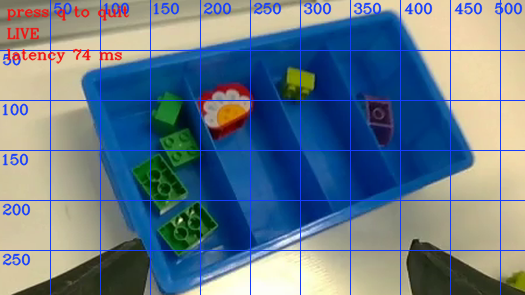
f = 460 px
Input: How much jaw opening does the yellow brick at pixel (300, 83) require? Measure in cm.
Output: Approx. 3.5 cm
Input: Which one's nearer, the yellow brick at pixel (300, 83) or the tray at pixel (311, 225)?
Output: The tray
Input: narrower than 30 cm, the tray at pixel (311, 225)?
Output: Yep
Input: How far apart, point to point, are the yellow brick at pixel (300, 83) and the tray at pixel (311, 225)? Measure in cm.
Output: Approx. 17.7 cm
